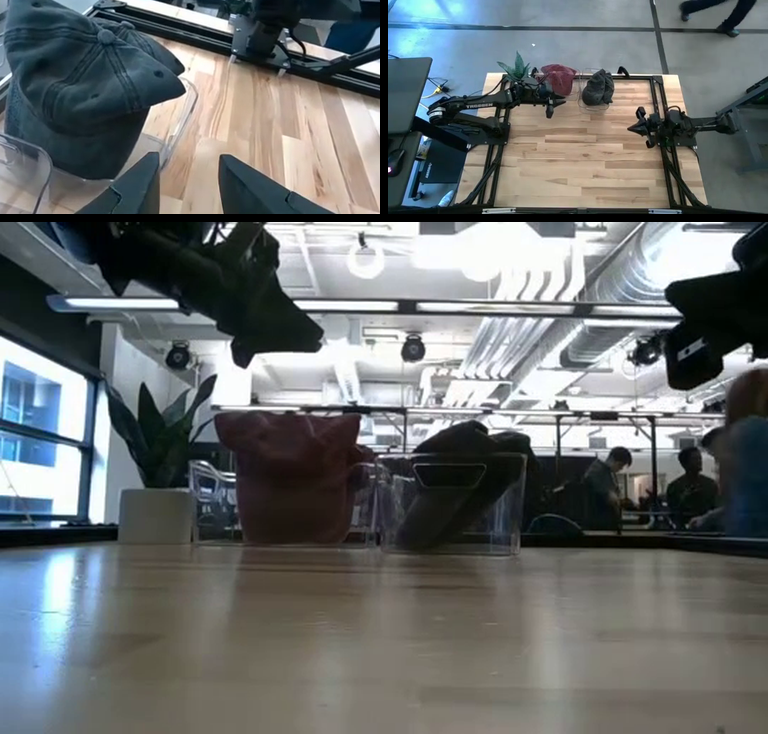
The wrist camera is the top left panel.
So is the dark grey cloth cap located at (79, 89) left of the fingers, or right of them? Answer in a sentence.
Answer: The answer is left.
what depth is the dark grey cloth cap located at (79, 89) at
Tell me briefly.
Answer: Close to 26.5 cm.
